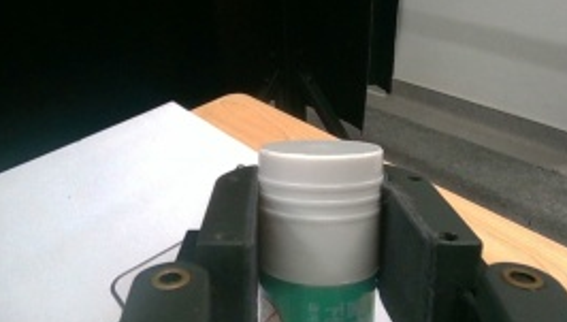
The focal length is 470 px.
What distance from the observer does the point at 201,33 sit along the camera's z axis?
117.2 centimetres

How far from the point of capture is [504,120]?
5.346 ft

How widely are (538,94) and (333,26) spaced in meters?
0.736

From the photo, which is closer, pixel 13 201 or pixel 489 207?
pixel 13 201

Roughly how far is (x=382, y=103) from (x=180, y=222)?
162.0 cm

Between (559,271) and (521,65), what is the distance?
1360 mm

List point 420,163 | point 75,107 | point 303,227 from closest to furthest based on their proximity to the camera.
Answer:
point 303,227 → point 75,107 → point 420,163

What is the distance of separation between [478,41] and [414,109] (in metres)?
0.357

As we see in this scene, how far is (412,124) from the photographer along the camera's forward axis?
1757 millimetres

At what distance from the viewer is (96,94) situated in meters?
1.004

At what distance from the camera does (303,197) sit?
0.284ft

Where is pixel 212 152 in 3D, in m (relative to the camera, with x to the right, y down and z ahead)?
(-0.074, -0.008, 0.480)

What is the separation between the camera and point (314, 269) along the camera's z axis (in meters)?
0.086

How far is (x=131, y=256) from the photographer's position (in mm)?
361

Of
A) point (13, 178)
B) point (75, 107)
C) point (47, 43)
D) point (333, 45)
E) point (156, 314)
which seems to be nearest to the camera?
point (156, 314)

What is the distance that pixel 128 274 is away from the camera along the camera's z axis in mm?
346

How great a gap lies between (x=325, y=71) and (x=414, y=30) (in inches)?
22.09

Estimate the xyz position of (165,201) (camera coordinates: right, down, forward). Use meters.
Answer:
(-0.107, 0.037, 0.417)

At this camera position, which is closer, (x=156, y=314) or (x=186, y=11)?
(x=156, y=314)

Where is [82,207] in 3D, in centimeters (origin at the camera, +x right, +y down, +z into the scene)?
(-18.3, 4.3, 41.6)

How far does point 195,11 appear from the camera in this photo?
3.721ft
